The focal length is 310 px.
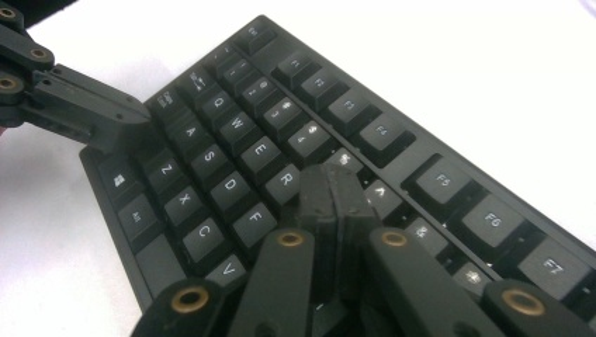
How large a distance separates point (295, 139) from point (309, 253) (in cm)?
7.0

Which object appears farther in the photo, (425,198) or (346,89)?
(346,89)

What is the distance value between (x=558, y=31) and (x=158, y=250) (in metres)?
0.211

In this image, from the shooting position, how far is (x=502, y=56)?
150 mm

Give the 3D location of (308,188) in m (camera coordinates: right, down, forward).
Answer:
(0.003, 0.006, 0.086)

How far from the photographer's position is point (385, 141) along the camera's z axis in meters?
0.116

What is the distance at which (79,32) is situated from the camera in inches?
9.53

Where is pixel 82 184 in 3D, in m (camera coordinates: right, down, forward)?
(-0.120, 0.009, 0.169)

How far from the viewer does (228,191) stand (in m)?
0.123

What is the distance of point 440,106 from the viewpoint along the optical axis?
0.474ft

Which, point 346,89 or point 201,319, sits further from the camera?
point 346,89

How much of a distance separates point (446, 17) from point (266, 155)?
13.2cm

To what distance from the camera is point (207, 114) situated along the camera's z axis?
5.72 inches

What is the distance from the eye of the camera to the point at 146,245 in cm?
12.4

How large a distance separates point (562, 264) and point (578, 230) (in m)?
0.035

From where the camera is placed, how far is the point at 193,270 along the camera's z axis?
4.58 inches

